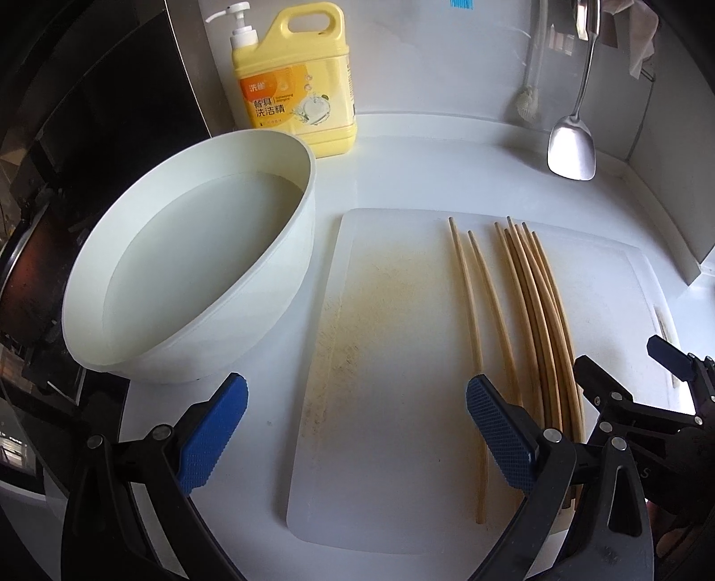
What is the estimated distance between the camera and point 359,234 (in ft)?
0.78

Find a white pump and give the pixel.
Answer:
(241, 35)

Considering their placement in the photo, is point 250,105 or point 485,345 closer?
point 485,345

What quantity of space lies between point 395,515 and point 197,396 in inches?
6.58

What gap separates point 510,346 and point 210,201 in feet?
1.08

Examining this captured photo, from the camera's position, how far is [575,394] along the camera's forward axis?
5.31 inches

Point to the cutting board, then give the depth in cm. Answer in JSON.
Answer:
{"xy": [393, 358], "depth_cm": 17.5}

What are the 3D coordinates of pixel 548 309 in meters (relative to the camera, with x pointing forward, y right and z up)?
(0.173, 0.147, -0.008)

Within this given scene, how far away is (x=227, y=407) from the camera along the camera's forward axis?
8.5 centimetres

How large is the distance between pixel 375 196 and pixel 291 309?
153 mm

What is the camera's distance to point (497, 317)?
18.1cm

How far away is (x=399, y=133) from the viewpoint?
359 millimetres

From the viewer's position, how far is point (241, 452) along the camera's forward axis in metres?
0.16

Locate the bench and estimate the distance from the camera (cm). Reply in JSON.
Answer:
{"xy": [447, 166], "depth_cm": 30.8}

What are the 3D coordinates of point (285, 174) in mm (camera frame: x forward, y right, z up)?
(271, -79, 137)

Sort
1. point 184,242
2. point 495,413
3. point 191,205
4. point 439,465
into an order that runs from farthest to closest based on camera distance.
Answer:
point 191,205 → point 184,242 → point 439,465 → point 495,413

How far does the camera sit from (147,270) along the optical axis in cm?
22.6

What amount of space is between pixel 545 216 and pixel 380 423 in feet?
0.92

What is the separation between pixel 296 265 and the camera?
0.598 feet

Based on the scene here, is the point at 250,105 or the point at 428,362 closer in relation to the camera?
the point at 428,362
